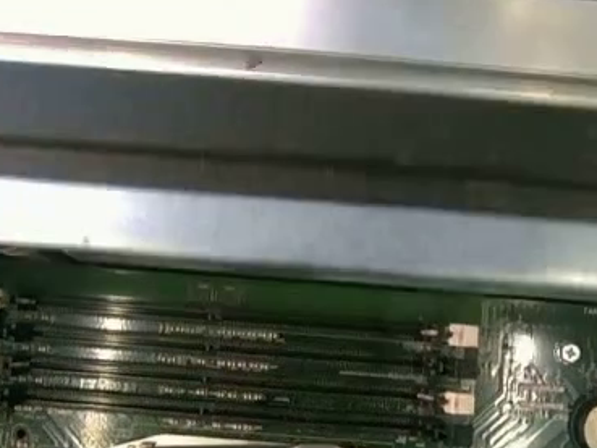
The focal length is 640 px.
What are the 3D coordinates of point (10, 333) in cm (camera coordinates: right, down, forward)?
(-9.0, 3.4, 19.6)

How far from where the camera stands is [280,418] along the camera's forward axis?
205 millimetres

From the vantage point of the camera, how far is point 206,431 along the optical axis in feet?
0.670

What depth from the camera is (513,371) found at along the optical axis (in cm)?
21.0

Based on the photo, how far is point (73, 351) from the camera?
20.5 centimetres

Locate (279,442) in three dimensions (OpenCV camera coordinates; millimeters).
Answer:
(-6, 71, 204)

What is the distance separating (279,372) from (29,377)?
81 mm

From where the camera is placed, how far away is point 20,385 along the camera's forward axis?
20.2 centimetres

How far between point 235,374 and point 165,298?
1.33 inches

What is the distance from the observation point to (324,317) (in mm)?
210

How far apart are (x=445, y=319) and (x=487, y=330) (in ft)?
0.050

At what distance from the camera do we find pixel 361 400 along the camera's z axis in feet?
0.674

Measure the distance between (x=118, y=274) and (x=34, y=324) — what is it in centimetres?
3.2

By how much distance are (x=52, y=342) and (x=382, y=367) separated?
10.8cm

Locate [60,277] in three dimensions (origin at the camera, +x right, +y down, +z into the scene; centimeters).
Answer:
(-7.8, 1.8, 20.8)

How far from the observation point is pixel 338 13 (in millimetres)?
253

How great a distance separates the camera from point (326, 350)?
0.682 ft

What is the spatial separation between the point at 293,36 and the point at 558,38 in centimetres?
10.1
